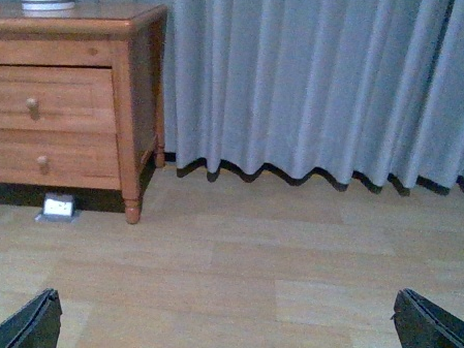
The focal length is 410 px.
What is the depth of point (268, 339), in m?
0.784
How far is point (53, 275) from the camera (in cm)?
93.5
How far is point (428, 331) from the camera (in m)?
0.087
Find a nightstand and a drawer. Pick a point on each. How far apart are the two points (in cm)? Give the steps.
Nightstand: pixel (52, 93), depth ≈ 88.9 cm
Drawer: pixel (24, 98), depth ≈ 90.1 cm
Gap across the image ≈ 6.6 cm
Depth gap = 90.1 - 88.9 = 1.2 cm
Straight-line distance = √(gap across the image² + depth gap²) = √(6.6² + 1.2²) = 6.7 cm
